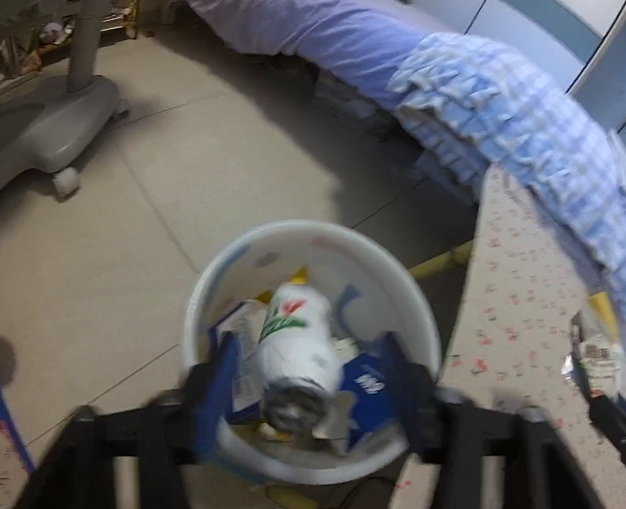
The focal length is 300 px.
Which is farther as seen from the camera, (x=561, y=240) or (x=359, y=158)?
(x=359, y=158)

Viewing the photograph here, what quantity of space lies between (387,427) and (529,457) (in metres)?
0.143

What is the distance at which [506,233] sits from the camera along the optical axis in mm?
322

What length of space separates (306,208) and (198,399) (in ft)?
1.996

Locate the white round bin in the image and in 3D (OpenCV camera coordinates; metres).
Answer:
(312, 465), at (0.000, 0.127, 0.150)

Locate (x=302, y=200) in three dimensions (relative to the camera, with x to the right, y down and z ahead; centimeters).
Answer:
(-2.4, -12.2, 67.4)

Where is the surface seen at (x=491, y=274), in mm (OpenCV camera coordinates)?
(182, 19, 270)

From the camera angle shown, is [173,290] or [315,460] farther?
[173,290]

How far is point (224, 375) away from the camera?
3.62 inches

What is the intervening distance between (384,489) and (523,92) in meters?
0.723

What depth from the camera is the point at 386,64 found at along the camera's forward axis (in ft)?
1.752

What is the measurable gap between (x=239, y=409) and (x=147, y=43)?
4.696 ft

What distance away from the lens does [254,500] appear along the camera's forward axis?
336mm

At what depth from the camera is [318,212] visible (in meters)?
0.670

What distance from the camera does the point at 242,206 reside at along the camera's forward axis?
2.016ft

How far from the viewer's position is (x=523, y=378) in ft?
0.706

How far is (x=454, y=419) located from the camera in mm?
62

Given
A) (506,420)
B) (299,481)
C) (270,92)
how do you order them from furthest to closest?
(270,92) → (299,481) → (506,420)
